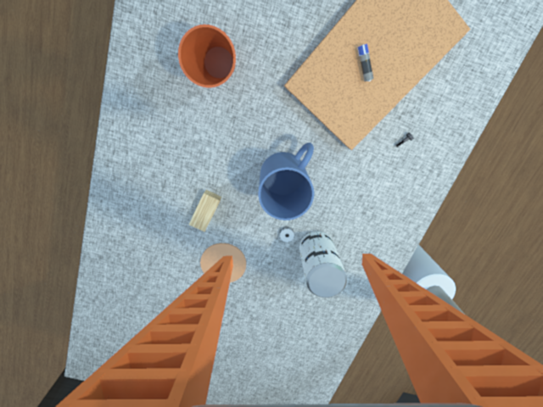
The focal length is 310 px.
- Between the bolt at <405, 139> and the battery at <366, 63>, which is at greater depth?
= bolt
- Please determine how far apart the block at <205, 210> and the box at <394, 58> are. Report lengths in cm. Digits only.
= 39.0
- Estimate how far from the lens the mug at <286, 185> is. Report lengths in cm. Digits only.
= 55.6
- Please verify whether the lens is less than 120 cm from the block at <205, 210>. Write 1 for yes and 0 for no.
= 1
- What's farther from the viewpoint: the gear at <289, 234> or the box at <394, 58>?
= gear
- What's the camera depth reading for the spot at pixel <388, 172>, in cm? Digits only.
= 55.4
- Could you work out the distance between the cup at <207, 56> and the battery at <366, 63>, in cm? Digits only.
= 24.1
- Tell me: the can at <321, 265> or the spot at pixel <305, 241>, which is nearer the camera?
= can at <321, 265>
